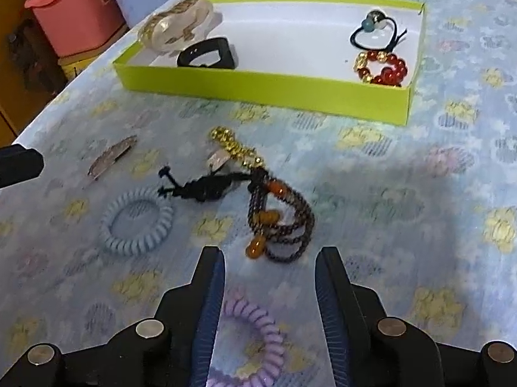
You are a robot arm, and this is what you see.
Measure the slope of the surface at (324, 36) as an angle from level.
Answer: 1°
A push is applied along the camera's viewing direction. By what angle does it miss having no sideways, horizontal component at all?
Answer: 40°
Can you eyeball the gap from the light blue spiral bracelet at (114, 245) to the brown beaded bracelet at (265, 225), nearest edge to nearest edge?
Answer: 0.051 metres
